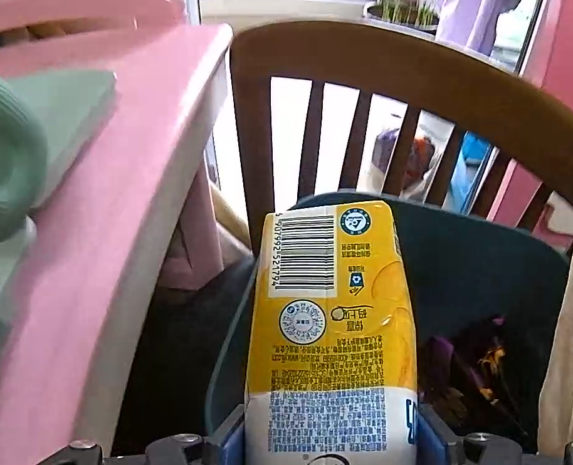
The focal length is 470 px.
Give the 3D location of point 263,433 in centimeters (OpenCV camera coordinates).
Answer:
(-0.7, 5.2, 11.4)

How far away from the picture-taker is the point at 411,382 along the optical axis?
116 millimetres

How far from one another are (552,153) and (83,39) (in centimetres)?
52.6

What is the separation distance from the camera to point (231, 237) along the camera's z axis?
876 millimetres

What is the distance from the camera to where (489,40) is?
116.6 centimetres

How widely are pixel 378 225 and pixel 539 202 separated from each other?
13.42 inches

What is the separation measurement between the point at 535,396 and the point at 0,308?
348 millimetres

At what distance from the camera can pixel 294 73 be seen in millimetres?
480

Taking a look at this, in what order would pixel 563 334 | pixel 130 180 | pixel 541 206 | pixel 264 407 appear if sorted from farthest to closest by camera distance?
pixel 541 206 > pixel 130 180 > pixel 563 334 > pixel 264 407

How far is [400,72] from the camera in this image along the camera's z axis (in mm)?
438

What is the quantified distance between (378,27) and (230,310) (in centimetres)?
37.8

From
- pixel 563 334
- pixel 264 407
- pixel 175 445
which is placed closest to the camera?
pixel 175 445

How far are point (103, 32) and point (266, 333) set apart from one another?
0.518 metres

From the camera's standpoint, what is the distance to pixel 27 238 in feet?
0.780

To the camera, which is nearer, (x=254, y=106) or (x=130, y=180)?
(x=130, y=180)

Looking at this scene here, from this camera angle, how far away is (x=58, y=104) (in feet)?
1.107

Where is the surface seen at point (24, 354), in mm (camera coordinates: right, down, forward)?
(-154, 64, 234)

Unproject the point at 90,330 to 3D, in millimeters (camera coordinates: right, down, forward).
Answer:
(-114, 53, 250)

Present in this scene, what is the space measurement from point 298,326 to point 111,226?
8.25 inches

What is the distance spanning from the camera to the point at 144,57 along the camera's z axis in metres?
0.454

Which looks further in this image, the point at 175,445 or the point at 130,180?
the point at 130,180

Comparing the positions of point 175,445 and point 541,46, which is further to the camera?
point 541,46

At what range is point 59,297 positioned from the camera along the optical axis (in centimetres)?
26.1
